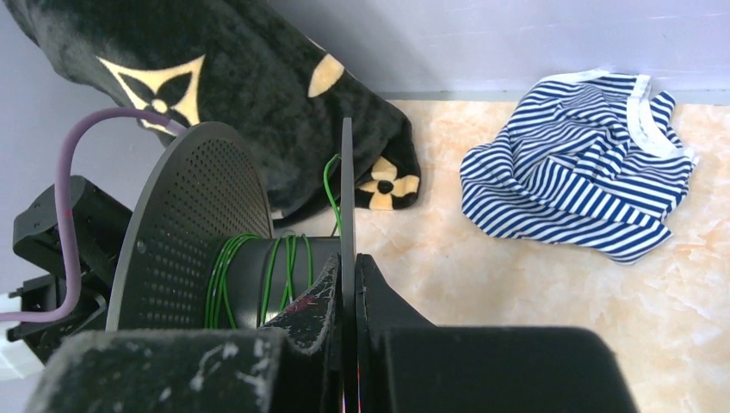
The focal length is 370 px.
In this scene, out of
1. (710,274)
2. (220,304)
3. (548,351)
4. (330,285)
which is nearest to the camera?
(548,351)

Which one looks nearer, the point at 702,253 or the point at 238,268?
the point at 238,268

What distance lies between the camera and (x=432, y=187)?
52.9 cm

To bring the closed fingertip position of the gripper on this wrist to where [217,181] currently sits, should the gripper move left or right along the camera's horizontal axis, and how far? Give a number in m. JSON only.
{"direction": "left", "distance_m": 0.061}

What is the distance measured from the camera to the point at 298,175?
1.762ft

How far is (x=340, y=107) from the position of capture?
0.52 m

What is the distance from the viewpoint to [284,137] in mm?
497

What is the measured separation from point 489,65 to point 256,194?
1.506ft

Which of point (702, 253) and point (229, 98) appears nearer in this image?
point (702, 253)

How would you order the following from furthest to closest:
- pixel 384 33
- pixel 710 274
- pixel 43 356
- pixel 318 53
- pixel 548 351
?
1. pixel 384 33
2. pixel 318 53
3. pixel 710 274
4. pixel 43 356
5. pixel 548 351

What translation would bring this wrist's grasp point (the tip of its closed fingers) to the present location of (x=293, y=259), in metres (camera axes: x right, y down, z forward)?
(-0.030, 0.003, 0.027)

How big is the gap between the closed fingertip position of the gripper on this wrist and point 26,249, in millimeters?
280

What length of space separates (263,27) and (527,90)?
1.237 ft

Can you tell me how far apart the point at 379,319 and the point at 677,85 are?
21.01 inches

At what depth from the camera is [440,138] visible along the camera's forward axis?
56.0 centimetres

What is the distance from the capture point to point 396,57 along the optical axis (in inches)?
23.91

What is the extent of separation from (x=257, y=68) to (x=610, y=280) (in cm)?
46.7

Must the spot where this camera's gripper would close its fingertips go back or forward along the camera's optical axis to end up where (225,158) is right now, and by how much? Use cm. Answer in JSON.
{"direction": "forward", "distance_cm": 2.6}

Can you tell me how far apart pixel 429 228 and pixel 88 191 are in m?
0.37

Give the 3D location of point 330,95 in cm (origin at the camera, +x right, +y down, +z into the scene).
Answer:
(-4.9, -15.8, 51.6)

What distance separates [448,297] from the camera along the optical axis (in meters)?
0.45

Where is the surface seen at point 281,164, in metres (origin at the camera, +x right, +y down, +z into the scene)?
(-0.116, -0.062, 0.518)

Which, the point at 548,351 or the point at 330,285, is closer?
the point at 548,351

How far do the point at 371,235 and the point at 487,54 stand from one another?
306 millimetres

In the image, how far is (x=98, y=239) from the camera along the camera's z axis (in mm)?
291

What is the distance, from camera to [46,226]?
0.27 meters

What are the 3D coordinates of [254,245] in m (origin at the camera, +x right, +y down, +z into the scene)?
(-0.054, 0.018, 0.180)
